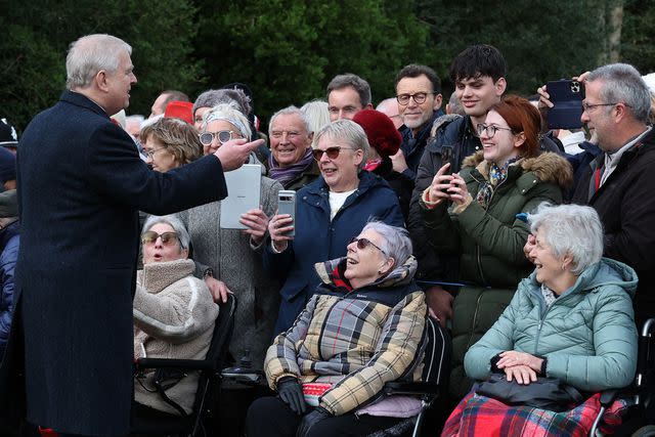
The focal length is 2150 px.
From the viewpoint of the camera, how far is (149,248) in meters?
11.6

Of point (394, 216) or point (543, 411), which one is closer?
point (543, 411)

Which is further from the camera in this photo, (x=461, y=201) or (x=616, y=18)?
(x=616, y=18)

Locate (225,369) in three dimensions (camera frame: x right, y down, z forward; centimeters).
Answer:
(-51, 76, 1086)

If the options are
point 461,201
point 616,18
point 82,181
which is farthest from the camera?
point 616,18

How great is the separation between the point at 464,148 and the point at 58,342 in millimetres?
3841

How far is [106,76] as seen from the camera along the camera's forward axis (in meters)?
9.10

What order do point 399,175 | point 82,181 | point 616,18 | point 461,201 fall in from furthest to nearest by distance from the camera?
point 616,18
point 399,175
point 461,201
point 82,181

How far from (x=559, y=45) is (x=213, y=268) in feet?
115

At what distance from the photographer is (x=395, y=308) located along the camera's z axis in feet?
35.1

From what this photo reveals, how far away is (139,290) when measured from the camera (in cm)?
1099

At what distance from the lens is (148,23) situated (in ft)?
111

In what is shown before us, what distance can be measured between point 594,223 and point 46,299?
8.60 ft

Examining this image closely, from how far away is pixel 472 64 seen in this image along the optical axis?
1223 centimetres

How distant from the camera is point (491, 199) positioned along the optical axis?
11.0 metres

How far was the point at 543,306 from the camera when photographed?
10.0m

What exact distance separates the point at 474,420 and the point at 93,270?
1.92 m

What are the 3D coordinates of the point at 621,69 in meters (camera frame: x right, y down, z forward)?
(1.46, -0.74, 10.65)

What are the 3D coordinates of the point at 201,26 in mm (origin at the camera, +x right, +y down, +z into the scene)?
(-2342, -3565, 39857)

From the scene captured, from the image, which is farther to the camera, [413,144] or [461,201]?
[413,144]

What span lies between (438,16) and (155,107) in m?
28.9

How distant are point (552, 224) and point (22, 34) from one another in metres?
20.8

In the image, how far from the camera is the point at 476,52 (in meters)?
12.4
